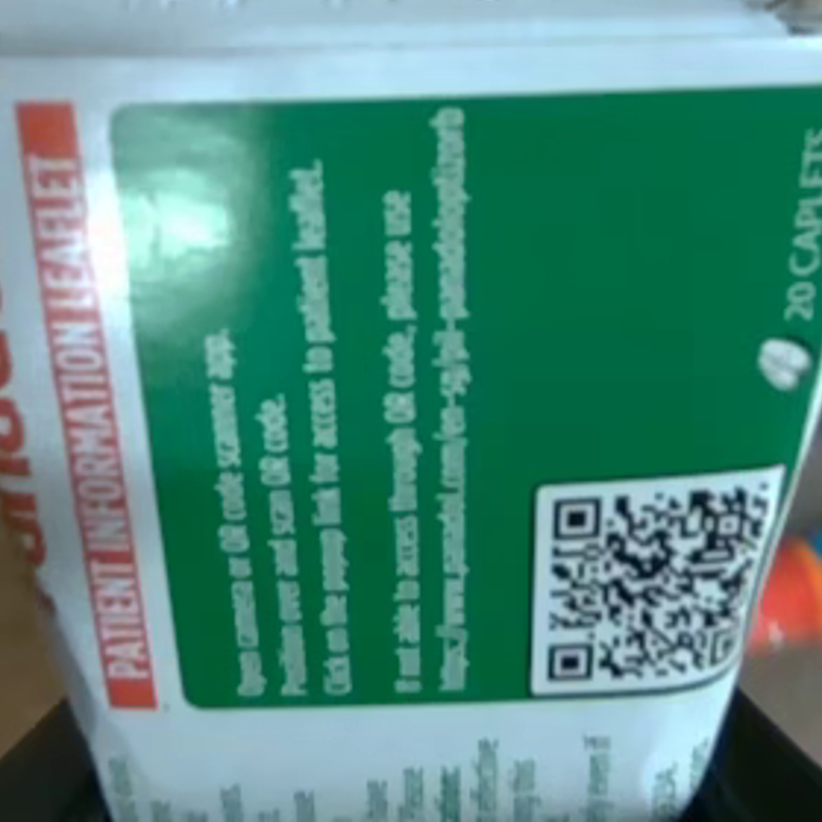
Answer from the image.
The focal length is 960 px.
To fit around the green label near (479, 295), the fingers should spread 1.5 in.
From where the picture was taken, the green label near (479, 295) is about 2.0 in away.
